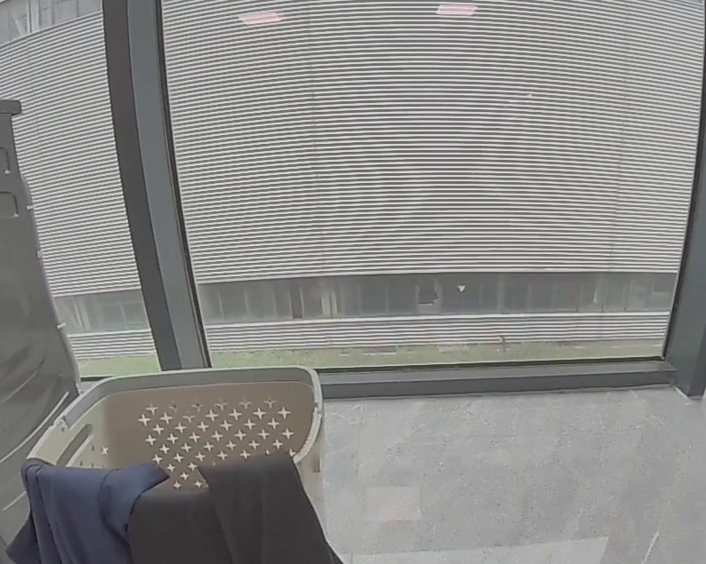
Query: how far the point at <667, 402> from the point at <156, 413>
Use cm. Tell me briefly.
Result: My estimate is 127.6 centimeters.
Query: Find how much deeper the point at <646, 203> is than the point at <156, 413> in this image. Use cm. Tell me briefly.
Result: 43.7 centimeters, approximately.
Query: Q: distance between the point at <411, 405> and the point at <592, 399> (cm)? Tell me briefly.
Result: They're about 51.2 centimeters apart.
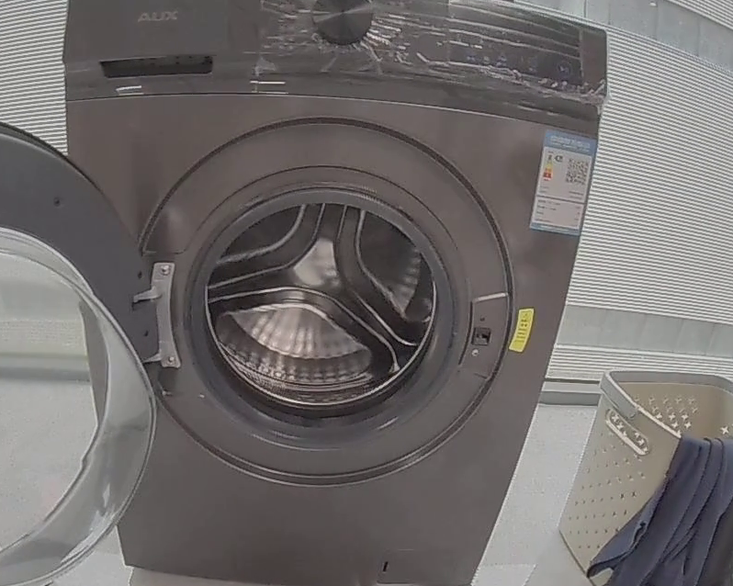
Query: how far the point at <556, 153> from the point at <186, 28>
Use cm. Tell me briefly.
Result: My estimate is 40.1 centimeters.
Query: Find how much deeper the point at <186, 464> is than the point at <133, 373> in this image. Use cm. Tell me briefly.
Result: 20.5 centimeters, approximately.
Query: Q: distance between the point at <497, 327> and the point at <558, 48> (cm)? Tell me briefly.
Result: They're about 31.7 centimeters apart.
